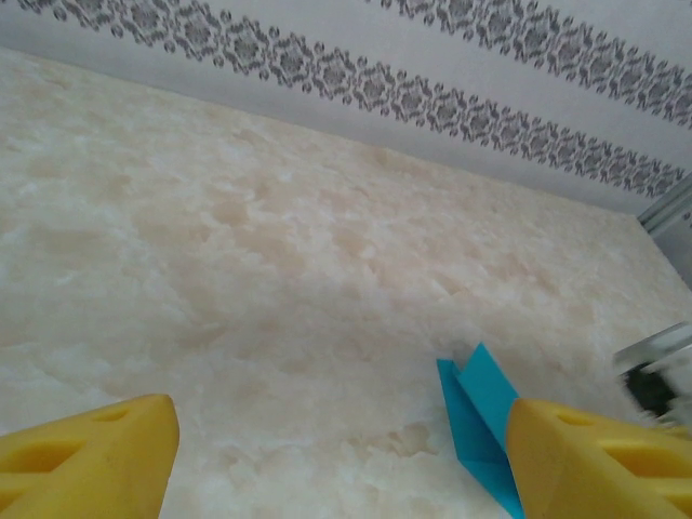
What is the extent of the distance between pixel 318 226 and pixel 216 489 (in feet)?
0.922

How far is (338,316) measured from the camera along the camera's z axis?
1.338 ft

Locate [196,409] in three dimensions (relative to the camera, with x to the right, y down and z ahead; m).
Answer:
(-0.103, 0.106, 0.307)

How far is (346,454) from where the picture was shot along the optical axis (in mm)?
325

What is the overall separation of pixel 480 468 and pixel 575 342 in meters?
0.239

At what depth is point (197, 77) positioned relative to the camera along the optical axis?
557mm

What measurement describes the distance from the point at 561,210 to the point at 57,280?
722 mm

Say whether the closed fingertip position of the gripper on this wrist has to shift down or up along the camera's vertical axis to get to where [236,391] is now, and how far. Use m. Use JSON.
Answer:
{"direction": "down", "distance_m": 0.065}

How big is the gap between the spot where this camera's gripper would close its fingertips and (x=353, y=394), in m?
0.278

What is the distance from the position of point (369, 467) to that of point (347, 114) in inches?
18.74

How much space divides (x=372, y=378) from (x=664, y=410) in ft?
0.715

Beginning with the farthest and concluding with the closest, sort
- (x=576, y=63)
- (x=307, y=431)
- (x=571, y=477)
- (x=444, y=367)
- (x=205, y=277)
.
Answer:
(x=576, y=63), (x=444, y=367), (x=205, y=277), (x=307, y=431), (x=571, y=477)

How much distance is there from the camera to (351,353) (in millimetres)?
386

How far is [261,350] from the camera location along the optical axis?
1.168 feet

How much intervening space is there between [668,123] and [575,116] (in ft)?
0.559

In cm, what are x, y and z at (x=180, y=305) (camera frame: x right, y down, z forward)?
(-13.3, 3.5, 35.6)

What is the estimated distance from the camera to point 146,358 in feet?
1.042

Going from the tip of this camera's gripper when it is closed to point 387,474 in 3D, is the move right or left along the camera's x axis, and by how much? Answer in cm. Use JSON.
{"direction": "right", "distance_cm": 3.7}

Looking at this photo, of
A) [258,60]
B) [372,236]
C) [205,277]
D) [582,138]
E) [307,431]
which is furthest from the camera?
[582,138]

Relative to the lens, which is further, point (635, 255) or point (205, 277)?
point (635, 255)

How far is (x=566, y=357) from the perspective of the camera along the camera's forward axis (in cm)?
48.4

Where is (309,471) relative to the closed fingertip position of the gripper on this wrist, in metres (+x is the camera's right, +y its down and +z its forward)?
(-0.022, 0.117, 0.214)

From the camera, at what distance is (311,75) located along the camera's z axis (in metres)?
0.572

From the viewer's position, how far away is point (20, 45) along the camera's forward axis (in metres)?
0.502

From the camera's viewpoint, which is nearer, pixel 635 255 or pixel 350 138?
pixel 350 138

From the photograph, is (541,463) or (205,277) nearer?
(541,463)

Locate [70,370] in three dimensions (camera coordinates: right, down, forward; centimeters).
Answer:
(-18.7, 7.5, 29.4)
